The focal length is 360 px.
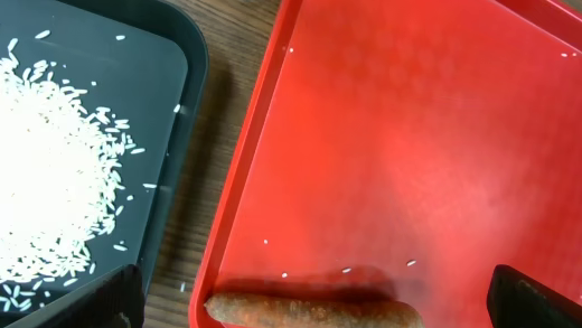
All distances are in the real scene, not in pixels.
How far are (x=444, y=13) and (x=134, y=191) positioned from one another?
0.227 metres

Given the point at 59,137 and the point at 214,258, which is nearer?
the point at 59,137

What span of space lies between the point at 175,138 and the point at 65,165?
57 millimetres

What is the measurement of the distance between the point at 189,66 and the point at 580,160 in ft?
1.049

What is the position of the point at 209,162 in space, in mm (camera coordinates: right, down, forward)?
(-48, -1, 220)

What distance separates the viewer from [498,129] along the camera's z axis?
0.265 meters

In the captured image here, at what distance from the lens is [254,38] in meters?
0.213

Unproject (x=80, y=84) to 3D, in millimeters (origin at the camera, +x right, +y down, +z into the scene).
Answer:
(-108, -41, 194)

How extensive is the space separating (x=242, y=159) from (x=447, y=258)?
0.177 m

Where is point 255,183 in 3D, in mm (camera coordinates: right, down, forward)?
(-21, 12, 227)

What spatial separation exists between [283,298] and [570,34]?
29.0 centimetres

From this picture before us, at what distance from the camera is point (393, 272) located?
0.863ft

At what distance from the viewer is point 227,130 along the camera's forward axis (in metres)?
0.219

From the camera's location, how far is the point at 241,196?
226 mm

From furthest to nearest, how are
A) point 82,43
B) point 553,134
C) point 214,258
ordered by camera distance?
point 553,134 > point 214,258 > point 82,43

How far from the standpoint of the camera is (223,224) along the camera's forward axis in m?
0.217

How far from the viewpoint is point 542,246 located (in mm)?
296

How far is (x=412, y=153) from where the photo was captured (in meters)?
0.250

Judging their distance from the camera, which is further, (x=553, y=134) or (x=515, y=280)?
(x=553, y=134)

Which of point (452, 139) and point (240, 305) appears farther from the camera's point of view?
point (452, 139)

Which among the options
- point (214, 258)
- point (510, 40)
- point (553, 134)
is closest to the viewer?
point (214, 258)

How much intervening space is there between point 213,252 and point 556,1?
0.957ft

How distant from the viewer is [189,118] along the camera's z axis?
0.196 metres
